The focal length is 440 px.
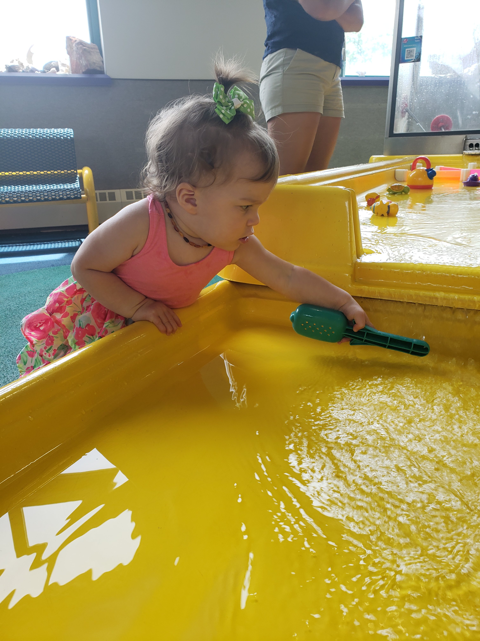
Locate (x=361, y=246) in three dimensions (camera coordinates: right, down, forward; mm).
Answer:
(221, -133, 801)

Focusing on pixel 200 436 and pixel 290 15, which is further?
pixel 290 15

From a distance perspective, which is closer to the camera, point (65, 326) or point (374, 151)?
point (65, 326)

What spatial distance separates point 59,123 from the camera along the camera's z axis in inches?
121

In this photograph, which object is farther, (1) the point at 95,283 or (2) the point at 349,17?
(2) the point at 349,17

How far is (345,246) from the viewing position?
0.75m

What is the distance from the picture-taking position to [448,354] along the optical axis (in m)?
0.68

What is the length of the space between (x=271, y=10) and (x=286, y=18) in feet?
0.19

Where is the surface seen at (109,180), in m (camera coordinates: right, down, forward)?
(-0.97, -1.04, 3.28)

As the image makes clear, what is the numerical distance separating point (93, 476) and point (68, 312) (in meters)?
0.43

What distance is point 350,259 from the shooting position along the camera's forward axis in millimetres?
746

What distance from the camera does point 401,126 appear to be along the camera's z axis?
8.41ft

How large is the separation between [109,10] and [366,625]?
371cm

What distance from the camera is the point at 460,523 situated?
377 millimetres

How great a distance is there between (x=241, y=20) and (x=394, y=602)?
3807 millimetres

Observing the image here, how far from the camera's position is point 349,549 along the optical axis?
1.18ft

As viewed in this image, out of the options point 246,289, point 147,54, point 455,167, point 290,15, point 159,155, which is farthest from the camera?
point 147,54

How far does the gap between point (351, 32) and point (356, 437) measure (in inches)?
136

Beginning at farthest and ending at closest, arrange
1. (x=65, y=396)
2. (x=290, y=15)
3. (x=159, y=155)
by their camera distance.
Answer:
(x=290, y=15), (x=159, y=155), (x=65, y=396)

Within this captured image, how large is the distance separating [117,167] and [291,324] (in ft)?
9.49

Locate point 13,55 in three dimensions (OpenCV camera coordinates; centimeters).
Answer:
(-158, -184, 309)

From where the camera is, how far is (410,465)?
0.45 meters

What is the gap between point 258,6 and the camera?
10.6 ft
